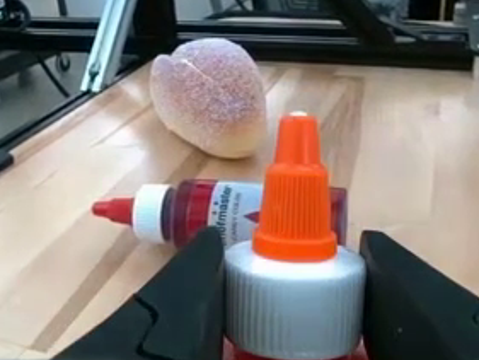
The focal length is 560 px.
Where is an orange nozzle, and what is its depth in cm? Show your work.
Location: (294, 234)
Opposite edges: (294, 113), (294, 260)
Size in pixels = 260 − 113 = 147 px
Actual size ≈ 2.6 cm
Distance from the camera = focal length × actual size ÷ size in pixels = 560 × 2.6 ÷ 147 = 9.9 cm
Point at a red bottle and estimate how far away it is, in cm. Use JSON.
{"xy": [167, 210], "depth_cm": 25.0}
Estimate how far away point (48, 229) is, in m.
0.288
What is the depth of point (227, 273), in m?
0.093
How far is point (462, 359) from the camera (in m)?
0.060
